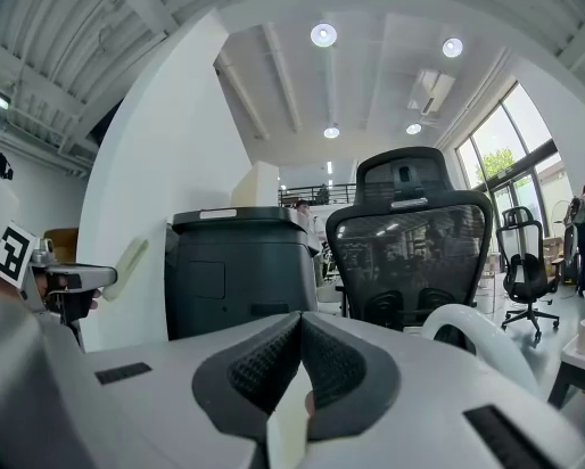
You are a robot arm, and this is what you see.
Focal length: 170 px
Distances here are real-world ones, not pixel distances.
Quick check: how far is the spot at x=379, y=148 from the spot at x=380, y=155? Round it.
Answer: ~6.8 metres
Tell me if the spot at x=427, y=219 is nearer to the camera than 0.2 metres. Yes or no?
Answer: no
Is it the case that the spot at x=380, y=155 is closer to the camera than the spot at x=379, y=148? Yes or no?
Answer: yes
